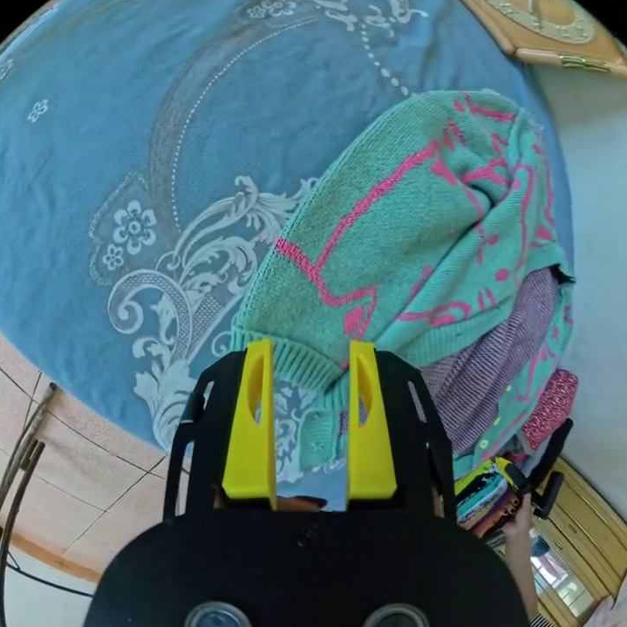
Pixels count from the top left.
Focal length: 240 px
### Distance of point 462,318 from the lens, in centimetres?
34.7 cm.

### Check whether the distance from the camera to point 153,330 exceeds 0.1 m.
Yes.

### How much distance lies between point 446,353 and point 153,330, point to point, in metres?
0.408 m.

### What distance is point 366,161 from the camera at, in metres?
0.227 m.

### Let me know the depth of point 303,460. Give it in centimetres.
36.8 cm.

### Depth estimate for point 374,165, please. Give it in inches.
9.1 in.

